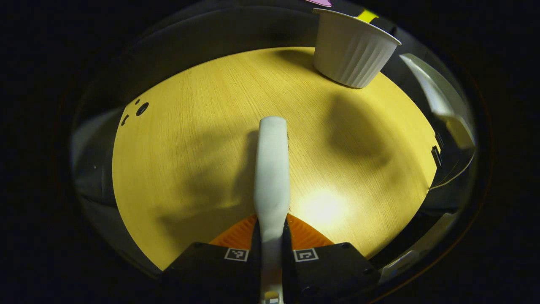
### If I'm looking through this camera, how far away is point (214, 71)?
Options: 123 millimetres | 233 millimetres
233 millimetres

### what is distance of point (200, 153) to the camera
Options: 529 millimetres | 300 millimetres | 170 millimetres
170 millimetres

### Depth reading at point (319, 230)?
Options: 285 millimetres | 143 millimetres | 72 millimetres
143 millimetres

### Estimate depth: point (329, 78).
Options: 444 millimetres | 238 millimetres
238 millimetres

